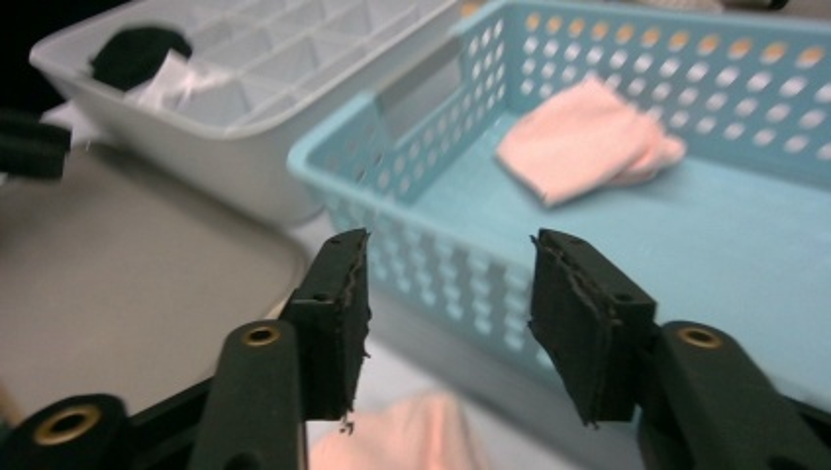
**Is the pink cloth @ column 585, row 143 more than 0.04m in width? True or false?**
True

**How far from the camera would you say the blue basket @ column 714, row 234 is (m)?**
0.230m

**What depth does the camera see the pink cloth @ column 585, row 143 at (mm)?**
260mm

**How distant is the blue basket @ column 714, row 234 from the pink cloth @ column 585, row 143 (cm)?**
8.6cm

